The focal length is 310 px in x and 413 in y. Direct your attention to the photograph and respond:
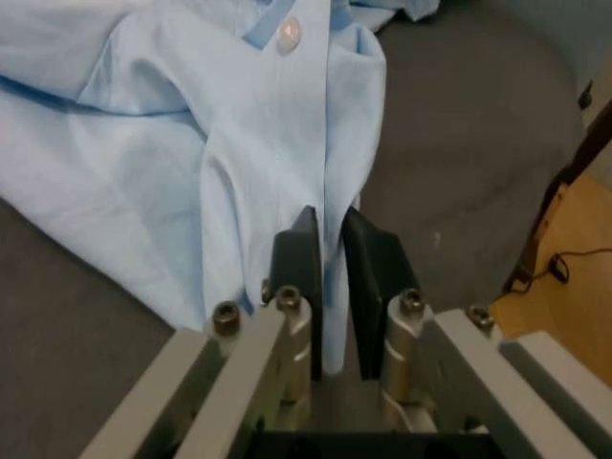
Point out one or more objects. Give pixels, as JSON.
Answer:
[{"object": "shirt", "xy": [192, 143]}, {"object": "white button", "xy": [288, 34]}]

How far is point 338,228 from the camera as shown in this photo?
0.140 meters
